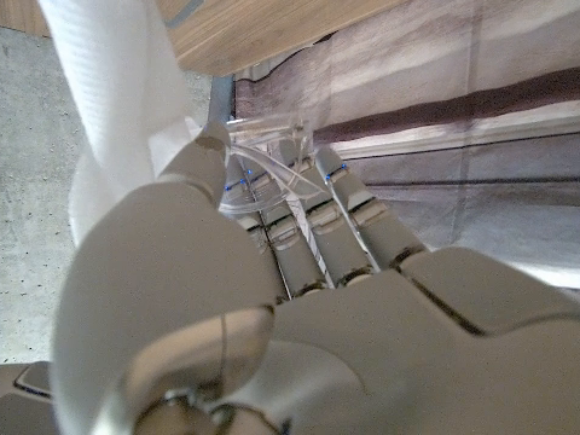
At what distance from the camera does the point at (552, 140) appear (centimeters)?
34.9cm from the camera.
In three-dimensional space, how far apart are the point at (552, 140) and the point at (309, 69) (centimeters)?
It comes to 43.5cm.
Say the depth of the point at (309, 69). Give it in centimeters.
Close to 61.4cm.
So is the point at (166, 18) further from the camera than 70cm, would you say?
no
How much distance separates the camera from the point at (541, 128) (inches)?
The camera is 14.0in from the point at (541, 128).
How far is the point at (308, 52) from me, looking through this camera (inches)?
It's roughly 24.1in from the lens.
